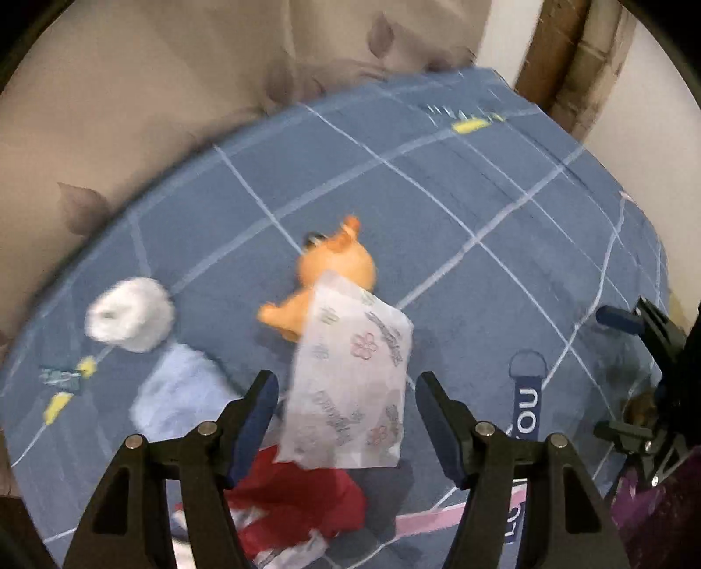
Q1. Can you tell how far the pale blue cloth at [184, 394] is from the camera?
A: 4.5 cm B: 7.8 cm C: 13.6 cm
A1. C: 13.6 cm

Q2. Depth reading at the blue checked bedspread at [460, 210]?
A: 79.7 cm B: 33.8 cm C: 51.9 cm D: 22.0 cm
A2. D: 22.0 cm

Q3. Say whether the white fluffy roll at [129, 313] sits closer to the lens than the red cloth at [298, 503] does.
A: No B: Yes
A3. A: No

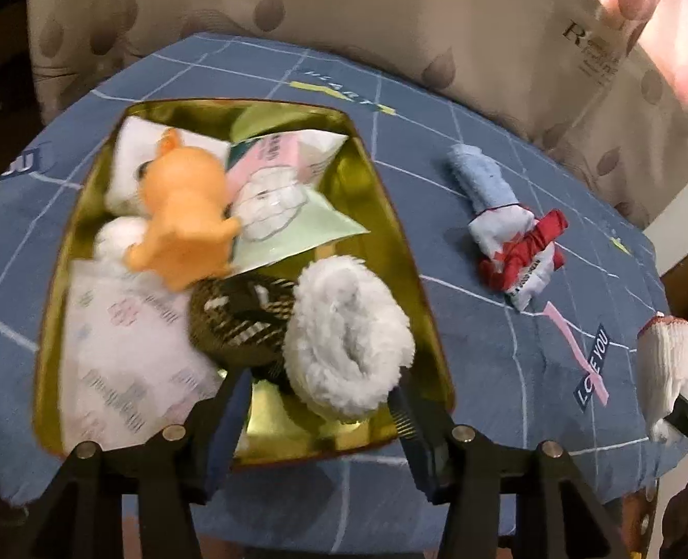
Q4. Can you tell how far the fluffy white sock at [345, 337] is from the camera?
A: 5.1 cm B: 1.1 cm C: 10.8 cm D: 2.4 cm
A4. C: 10.8 cm

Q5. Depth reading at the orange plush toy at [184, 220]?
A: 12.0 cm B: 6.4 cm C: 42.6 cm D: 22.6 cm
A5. A: 12.0 cm

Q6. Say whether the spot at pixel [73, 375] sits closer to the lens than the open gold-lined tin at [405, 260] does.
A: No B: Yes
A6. B: Yes

